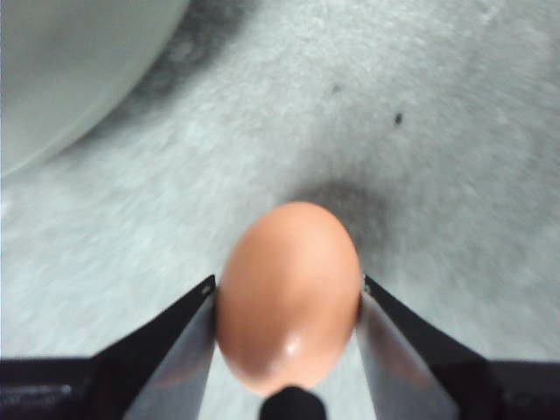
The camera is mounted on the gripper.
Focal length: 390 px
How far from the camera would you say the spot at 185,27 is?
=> Approximately 5.8 in
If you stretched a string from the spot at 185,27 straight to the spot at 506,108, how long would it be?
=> Approximately 4.6 in
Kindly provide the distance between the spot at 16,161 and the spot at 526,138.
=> Approximately 6.3 in
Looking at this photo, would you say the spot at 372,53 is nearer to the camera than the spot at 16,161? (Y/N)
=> N
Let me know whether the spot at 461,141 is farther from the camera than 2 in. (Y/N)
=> Y
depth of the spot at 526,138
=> Approximately 5.3 in
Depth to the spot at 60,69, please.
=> Approximately 4.7 in
